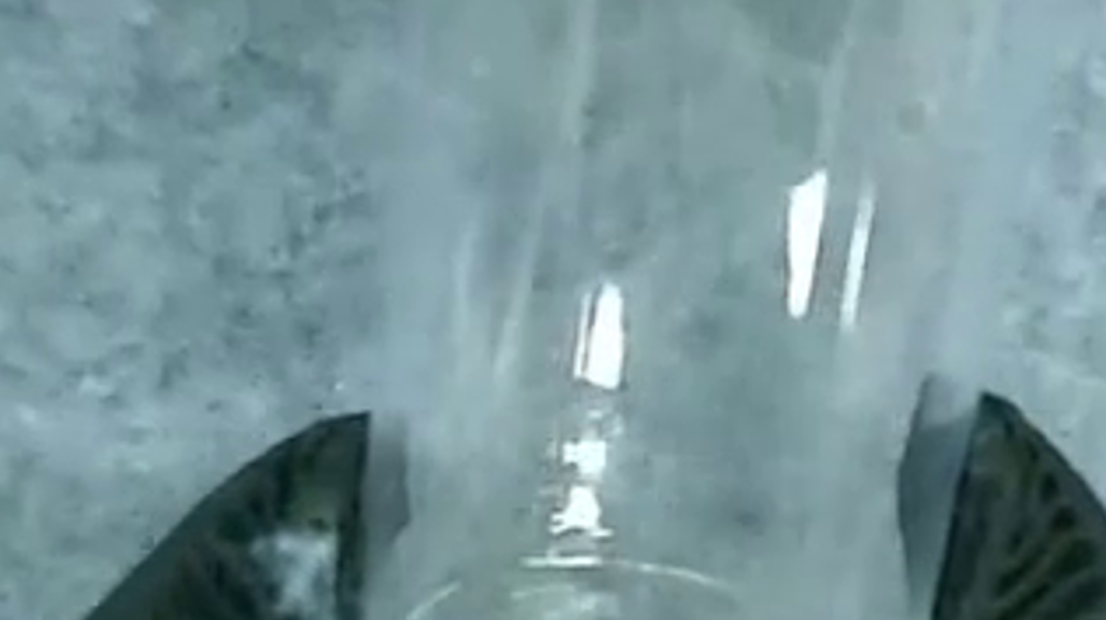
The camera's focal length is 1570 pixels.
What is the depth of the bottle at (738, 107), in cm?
12.5
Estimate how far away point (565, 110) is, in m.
0.12
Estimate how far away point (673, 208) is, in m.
0.13
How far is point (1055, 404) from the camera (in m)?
0.13
